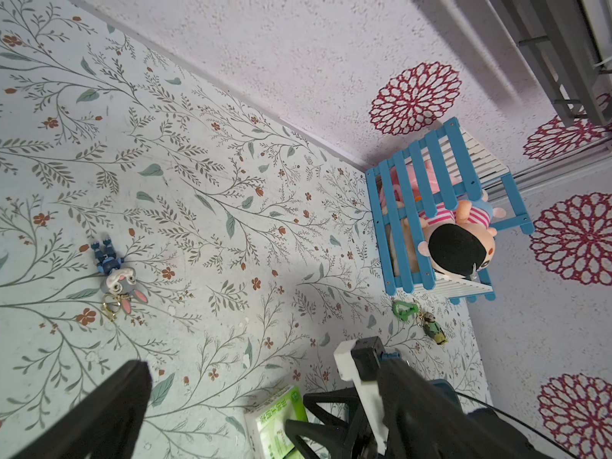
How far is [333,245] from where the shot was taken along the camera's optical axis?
0.53 m

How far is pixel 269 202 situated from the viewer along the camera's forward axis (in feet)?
1.49

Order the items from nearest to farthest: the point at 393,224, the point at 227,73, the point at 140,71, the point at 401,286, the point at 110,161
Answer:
the point at 110,161 < the point at 140,71 < the point at 227,73 < the point at 401,286 < the point at 393,224

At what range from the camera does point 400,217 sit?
60.4 centimetres

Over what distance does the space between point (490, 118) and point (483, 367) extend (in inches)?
24.29

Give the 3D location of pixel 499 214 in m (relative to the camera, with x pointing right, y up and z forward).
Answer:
(0.446, 0.033, 0.668)

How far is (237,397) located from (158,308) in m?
0.14

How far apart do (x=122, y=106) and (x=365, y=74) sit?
0.44 meters

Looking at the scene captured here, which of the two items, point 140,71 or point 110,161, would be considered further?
point 140,71

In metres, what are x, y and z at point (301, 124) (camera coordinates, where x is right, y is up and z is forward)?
(-0.016, 0.234, 0.612)

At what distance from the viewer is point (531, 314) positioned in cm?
74.5

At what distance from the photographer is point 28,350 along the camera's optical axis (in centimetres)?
20.1

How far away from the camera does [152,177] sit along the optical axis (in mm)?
329

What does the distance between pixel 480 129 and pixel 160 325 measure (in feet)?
2.52

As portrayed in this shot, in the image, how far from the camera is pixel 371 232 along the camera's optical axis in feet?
2.07

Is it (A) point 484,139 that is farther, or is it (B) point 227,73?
(A) point 484,139

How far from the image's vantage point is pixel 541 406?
0.69 meters
